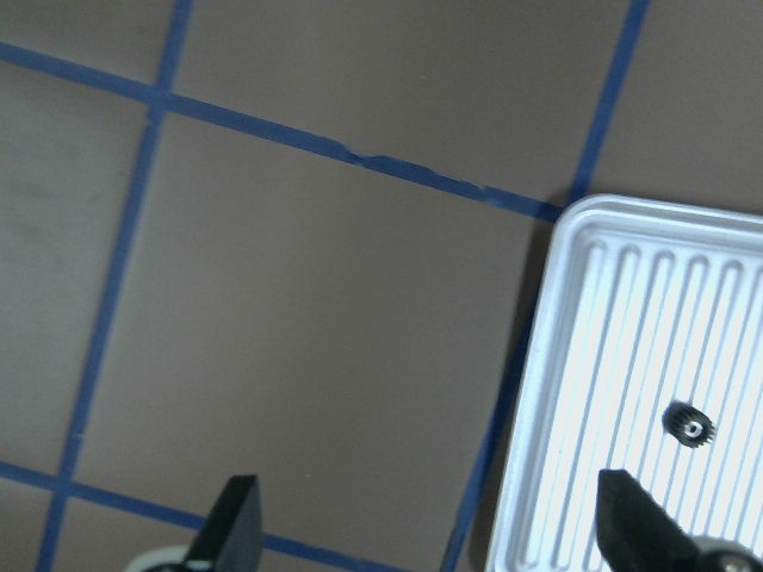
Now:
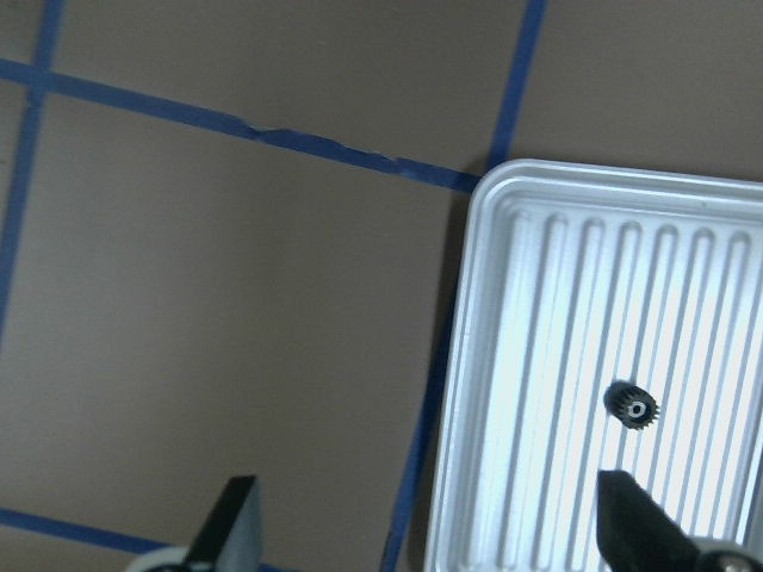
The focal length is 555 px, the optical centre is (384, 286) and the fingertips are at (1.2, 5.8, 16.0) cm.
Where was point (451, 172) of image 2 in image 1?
[534, 201]
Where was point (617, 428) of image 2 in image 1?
[672, 445]
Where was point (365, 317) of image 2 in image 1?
[444, 331]
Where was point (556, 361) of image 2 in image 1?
[620, 380]
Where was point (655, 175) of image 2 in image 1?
[725, 215]
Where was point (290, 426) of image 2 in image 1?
[365, 425]
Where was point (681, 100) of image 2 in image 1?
[752, 145]
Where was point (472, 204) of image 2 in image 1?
[554, 232]
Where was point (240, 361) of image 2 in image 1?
[324, 364]
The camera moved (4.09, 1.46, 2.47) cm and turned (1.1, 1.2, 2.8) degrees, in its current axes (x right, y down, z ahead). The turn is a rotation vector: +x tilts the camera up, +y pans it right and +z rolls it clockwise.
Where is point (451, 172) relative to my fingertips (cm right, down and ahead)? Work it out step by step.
Match in image 1: (534, 201)
Lens distortion: small
With the camera's turn undone = (534, 201) rotated by (-1.1, -1.2, -2.8) degrees = (517, 205)
Shift in x = 517 - 451 = 66 px
Pixels from centre = 517 - 384 = 133 px
Depth = (focal length * move right - pixels from centre * move ahead) / shift = (555 * 4.09 - 133 * 2.47) / 66 = (2269.95 - 328.51) / 66 = 1941.44 / 66 = 29.4 cm
Right of the camera = (x - centre x) * depth / focal length = (451 - 384) * 29.4 / 555 = 3.5 cm
Down from the camera = (y - centre y) * depth / focal length = (172 - 286) * 29.4 / 555 = -6.0 cm
From the fingertips = (right, down, depth) - fingertips = (3.5, -6.0, 29.4) - (1.2, 5.8, 16.0) = (2.3, -11.8, 13.4) cm
Would the fingertips close on that exact spot? no
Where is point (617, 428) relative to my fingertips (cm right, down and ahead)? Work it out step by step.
Match in image 1: (672, 445)
Lens distortion: small
With the camera's turn undone = (672, 445) rotated by (-1.1, -1.2, -2.8) degrees = (667, 441)
Shift in x = 667 - 617 = 50 px
Pixels from centre = 667 - 384 = 283 px
Depth = (focal length * move right - pixels from centre * move ahead) / shift = (555 * 4.09 - 283 * 2.47) / 50 = (2269.95 - 699.01) / 50 = 1570.94 / 50 = 31.4 cm
Right of the camera = (x - centre x) * depth / focal length = (617 - 384) * 31.4 / 555 = 13.2 cm
Down from the camera = (y - centre y) * depth / focal length = (428 - 286) * 31.4 / 555 = 8.0 cm
From the fingertips = (right, down, depth) - fingertips = (13.2, 8.0, 31.4) - (1.2, 5.8, 16.0) = (12.0, 2.2, 15.4) cm
Would the fingertips close on that exact spot? no
